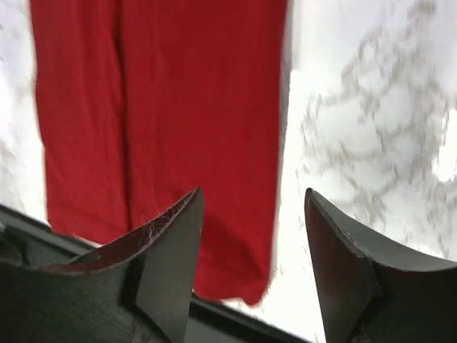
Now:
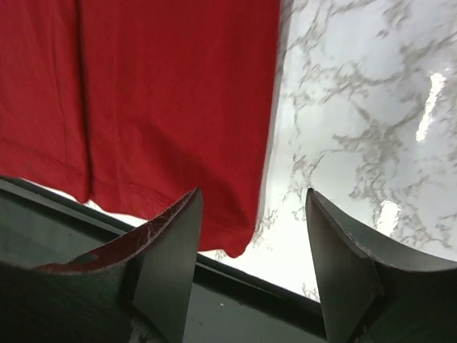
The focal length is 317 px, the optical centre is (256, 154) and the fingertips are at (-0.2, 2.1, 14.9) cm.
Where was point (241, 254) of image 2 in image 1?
[257, 302]
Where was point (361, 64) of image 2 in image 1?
[347, 144]
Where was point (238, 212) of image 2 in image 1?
[254, 265]
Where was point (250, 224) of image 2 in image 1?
[264, 275]
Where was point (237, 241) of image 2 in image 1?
[254, 291]
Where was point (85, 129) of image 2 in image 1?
[126, 194]
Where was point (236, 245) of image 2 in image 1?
[252, 294]
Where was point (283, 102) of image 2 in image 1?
[286, 174]
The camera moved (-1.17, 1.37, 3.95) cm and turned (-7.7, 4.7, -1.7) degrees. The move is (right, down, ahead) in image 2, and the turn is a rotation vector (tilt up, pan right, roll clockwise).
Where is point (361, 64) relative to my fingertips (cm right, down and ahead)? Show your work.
Same point in image 1: (347, 144)
Lens distortion: small
Corrected for the turn = (347, 144) rotated by (7.7, -4.7, 1.7) degrees = (321, 104)
Disparity in x = 321 - 361 = -40 px
Pixels from centre = 321 - 256 = 65 px
Depth = (focal length * move right - pixels from centre * move ahead) / disparity = (317 * (-1.17) - 65 * 3.95) / (-40) = (-370.89 - 256.75) / (-40) = -627.64 / (-40) = 15.7 cm
Right of the camera = (x - centre x) * depth / focal length = (361 - 256) * 15.7 / 317 = 5.2 cm
Down from the camera = (y - centre y) * depth / focal length = (64 - 154) * 15.7 / 317 = -4.5 cm
From the fingertips = (right, down, depth) - fingertips = (5.2, -4.5, 15.7) - (-0.2, 2.1, 14.9) = (5.4, -6.6, 0.8) cm
If I closed now, would that point be between the fingertips? no
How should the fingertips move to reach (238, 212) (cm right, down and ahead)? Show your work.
Same point in image 1: (254, 265)
Lens distortion: small
Corrected for the turn = (254, 265) rotated by (7.7, -4.7, 1.7) degrees = (226, 219)
Disparity in x = 226 - 238 = -12 px
Pixels from centre = 226 - 256 = -30 px
Depth = (focal length * move right - pixels from centre * move ahead) / disparity = (317 * (-1.17) - (-30) * 3.95) / (-12) = (-370.89 - (-118.5)) / (-12) = -252.39 / (-12) = 21.0 cm
Right of the camera = (x - centre x) * depth / focal length = (238 - 256) * 21.0 / 317 = -1.2 cm
Down from the camera = (y - centre y) * depth / focal length = (212 - 154) * 21.0 / 317 = 3.8 cm
From the fingertips = (right, down, depth) - fingertips = (-1.2, 3.8, 21.0) - (-0.2, 2.1, 14.9) = (-1.0, 1.7, 6.1) cm
If I closed now, would that point be between the fingertips? no
